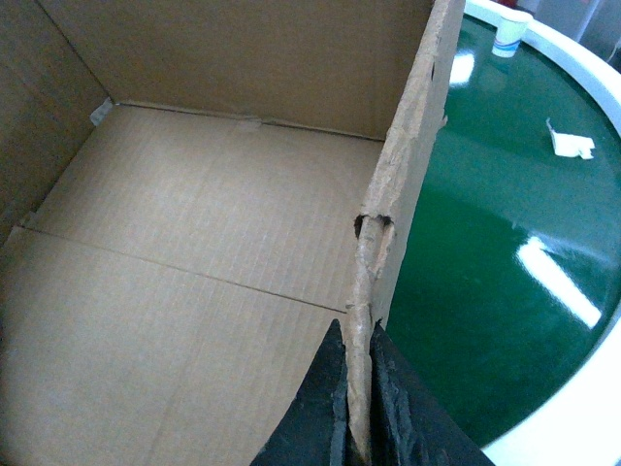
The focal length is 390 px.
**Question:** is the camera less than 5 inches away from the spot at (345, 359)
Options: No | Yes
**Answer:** Yes

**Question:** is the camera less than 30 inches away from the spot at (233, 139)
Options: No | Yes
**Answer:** Yes

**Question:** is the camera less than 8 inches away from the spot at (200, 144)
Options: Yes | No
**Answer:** No

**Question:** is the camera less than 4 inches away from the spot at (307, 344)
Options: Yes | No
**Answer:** No

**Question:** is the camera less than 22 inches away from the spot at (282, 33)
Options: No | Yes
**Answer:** Yes

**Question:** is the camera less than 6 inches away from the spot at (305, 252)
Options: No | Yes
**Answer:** No

